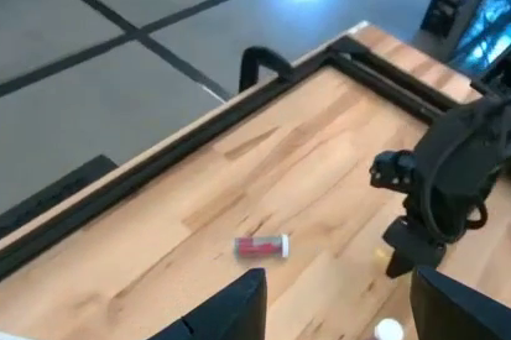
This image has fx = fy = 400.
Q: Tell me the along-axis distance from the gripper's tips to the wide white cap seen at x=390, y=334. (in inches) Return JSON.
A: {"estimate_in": 9.1}
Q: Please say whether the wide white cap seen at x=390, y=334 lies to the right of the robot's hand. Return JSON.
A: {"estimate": true}
